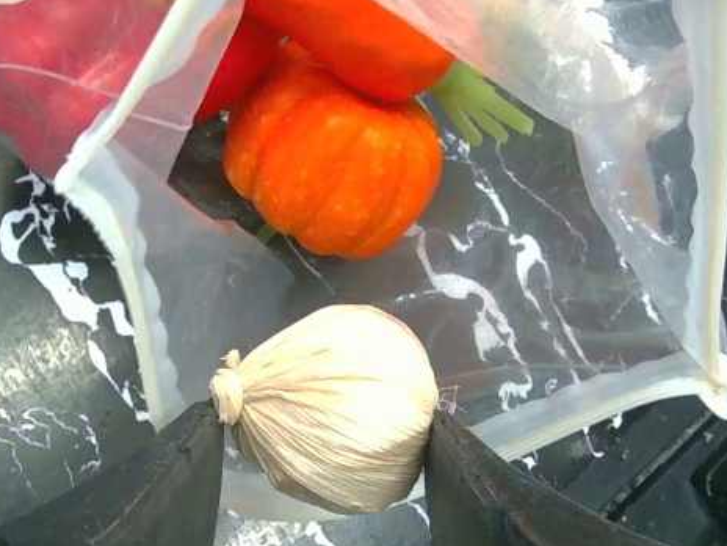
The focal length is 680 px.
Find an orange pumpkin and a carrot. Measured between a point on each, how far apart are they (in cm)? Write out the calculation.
Orange pumpkin: pixel (332, 156), depth ≈ 22.0 cm
Carrot: pixel (361, 40), depth ≈ 20.1 cm
Offset in the image plane ≈ 3.1 cm
Depth offset = 22.0 - 20.1 = 1.9 cm
Distance = √(offset in the image plane² + depth offset²) = √(3.1² + 1.9²) = 3.6 cm
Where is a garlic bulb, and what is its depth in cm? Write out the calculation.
Location: (328, 396)
Edge pixels: (293, 324), (380, 508)
Size in the image = √((380 - 293)² + (508 - 324)²) = 204 px
Physical size ≈ 4.0 cm
Distance = focal length × physical size / size in the image = 680 × 4.0 / 204 = 13.3 cm
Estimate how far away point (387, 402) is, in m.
0.127
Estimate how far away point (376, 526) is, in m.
0.274
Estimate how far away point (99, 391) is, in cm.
24.4
